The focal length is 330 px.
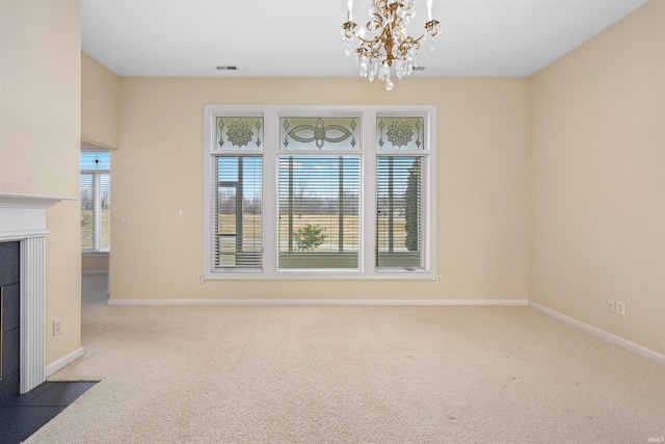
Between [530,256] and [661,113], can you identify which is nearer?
[661,113]

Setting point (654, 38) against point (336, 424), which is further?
point (654, 38)

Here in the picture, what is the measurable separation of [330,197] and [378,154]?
86 centimetres

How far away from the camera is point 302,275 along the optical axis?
4.43 m

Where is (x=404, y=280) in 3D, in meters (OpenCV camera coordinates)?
(0.97, 0.78, 4.42)

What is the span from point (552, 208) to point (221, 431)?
162 inches

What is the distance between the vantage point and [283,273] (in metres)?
4.42

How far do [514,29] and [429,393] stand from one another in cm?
342

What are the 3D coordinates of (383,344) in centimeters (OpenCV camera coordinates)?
(48, 113, 305)

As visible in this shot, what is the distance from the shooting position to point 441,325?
358 centimetres

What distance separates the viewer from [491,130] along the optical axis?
438 cm

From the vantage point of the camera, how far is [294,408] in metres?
2.05

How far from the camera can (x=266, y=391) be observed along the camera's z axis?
7.34ft

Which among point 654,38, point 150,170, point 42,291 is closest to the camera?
point 42,291

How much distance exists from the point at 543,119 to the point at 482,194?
3.78 feet

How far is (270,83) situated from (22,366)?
12.3 ft

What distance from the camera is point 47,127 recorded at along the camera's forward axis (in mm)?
2422

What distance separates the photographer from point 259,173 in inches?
175

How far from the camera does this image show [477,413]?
2002 mm

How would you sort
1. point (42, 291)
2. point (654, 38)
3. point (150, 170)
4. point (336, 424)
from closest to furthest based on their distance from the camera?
1. point (336, 424)
2. point (42, 291)
3. point (654, 38)
4. point (150, 170)

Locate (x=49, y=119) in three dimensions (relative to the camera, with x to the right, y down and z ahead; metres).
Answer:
(-2.09, -0.76, 2.44)

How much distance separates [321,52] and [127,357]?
355 centimetres

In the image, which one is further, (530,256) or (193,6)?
(530,256)
